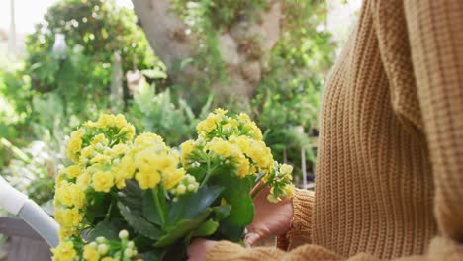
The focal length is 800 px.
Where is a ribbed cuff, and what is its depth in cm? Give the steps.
Pixel: (299, 221)
Endpoints: (290, 249), (308, 191)
Apparent size = √((308 - 290)² + (249 - 191)²) = 61 px
Physical size ≈ 8.5 cm
Distance from the camera = focal length × physical size / apparent size = 800 × 8.5 / 61 = 111.5 cm
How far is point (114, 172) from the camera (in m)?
0.894
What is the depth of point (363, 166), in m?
0.956
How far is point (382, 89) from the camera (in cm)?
91.0
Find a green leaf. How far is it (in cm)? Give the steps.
Pixel: (181, 229)
Endpoints: (154, 246), (211, 211)
Apparent size = √((211 - 154)² + (246 - 211)²) = 67 px
Physical size ≈ 7.6 cm
Distance from the camera = focal length × physical size / apparent size = 800 × 7.6 / 67 = 90.7 cm
